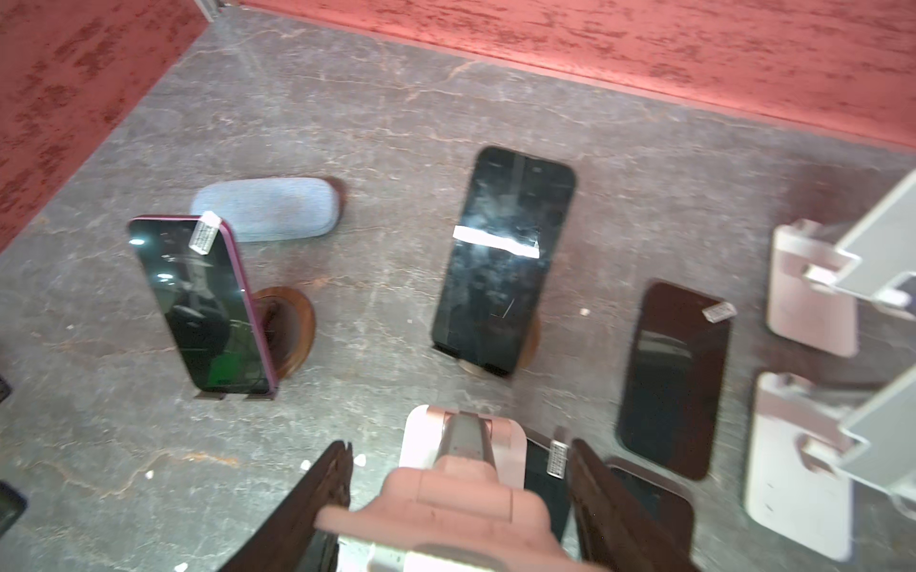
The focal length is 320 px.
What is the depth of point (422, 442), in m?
0.176
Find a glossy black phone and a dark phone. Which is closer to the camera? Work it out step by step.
Glossy black phone: at (520, 193), depth ≈ 21.7 cm
Dark phone: at (669, 410), depth ≈ 27.1 cm
Comparison: 21.7 < 27.1
Answer: glossy black phone
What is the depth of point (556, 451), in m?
0.264
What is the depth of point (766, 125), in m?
0.371
